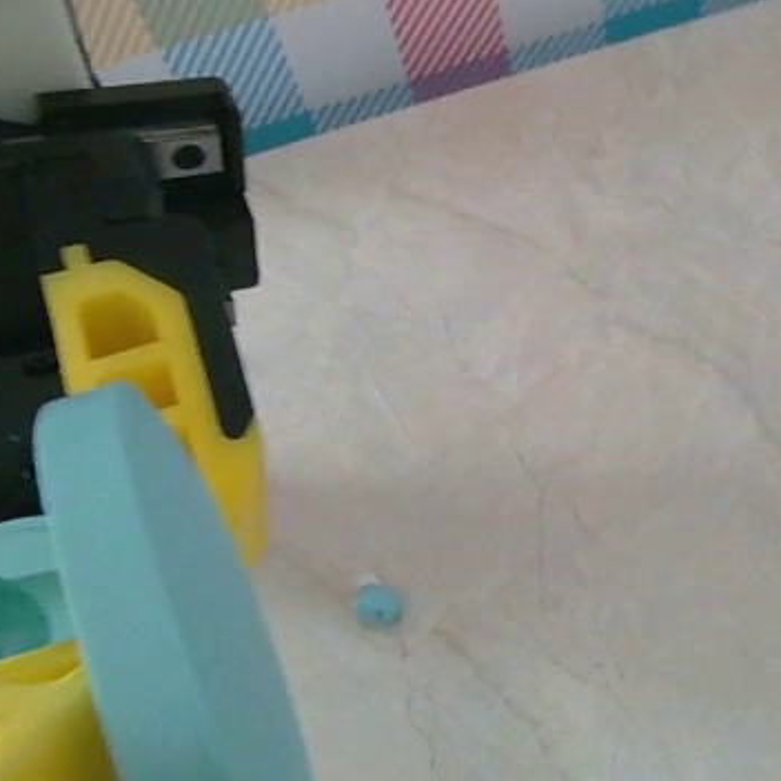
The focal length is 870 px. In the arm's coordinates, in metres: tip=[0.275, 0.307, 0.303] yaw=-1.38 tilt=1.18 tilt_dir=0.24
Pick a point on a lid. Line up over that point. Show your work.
Lid: at (171, 648)
Spot straight below the gripper: below the picture
Error right in the picture ≈ -0.027 m
Error up in the picture ≈ -0.006 m (measured in the arm's xy plane; from this camera angle, the point appears above the landing spot)
Picture right, in the arm's axes = (cos(yaw), sin(yaw)) = (cos(-1.38), sin(-1.38)) = (0.190, -0.982)
Picture up, in the arm's axes = (-sin(yaw), cos(yaw)) = (0.982, 0.190)
Move = error right × picture right + error up × picture up = -0.027 × (0.190, -0.982) + (-0.006) × (0.982, 0.190) = (-0.011, 0.025) m
Goal = tip + move = (0.275, 0.307) + (-0.011, 0.025) = (0.264, 0.332) m
Length of the move = √((-0.011)² + 0.025²) = 0.027 m
Already lined up (within 0.02 m)? 0.027 ≥ 0.02, so no
